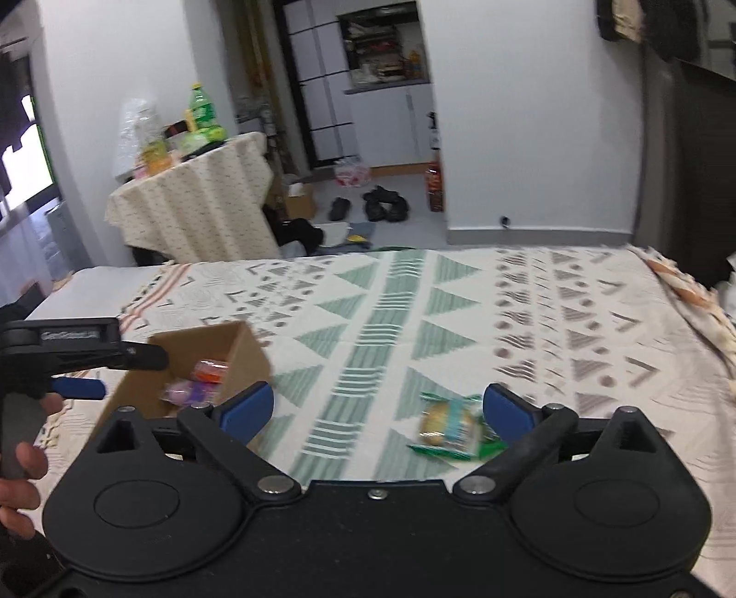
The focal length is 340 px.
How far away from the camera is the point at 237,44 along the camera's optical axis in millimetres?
2434

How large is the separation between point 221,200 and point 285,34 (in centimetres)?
278.9

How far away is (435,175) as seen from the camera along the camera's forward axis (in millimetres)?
1783

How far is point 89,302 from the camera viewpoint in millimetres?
759

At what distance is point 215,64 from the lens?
1420 mm

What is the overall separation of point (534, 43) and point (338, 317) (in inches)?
51.88

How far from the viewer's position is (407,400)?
0.36m

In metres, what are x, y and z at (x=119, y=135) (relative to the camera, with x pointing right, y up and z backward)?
(-1.410, 0.919, -1.310)

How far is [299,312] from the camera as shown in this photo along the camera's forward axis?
21.40 inches

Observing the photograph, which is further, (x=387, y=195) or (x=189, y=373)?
(x=387, y=195)

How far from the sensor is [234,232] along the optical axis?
98.2cm

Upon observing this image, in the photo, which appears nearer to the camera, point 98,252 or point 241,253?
point 241,253

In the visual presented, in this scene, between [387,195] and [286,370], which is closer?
[286,370]

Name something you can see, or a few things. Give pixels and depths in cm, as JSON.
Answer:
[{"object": "cardboard box", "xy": [239, 352], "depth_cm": 33.1}, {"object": "green-wrapped snack", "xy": [453, 430], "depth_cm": 29.6}]

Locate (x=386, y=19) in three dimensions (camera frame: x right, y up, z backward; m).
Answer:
(0.078, 2.359, -2.133)

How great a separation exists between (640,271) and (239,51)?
3623 millimetres

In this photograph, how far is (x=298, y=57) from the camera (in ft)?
8.60

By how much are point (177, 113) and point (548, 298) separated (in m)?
1.96
